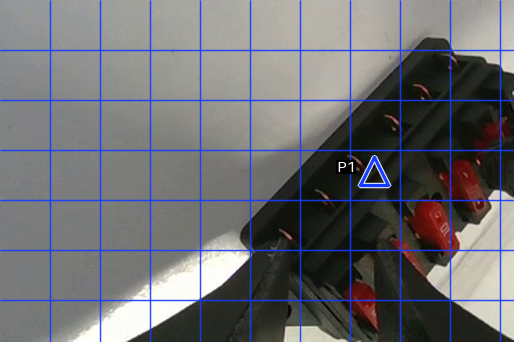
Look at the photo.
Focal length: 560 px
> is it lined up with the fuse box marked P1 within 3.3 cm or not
yes
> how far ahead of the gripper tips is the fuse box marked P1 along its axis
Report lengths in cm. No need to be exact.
2 cm
